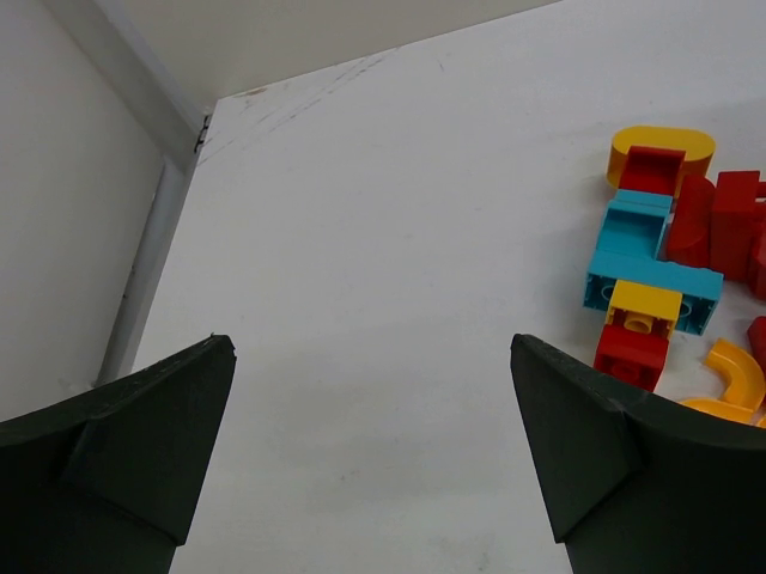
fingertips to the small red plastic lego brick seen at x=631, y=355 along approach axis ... 43 mm
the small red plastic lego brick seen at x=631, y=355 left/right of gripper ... right
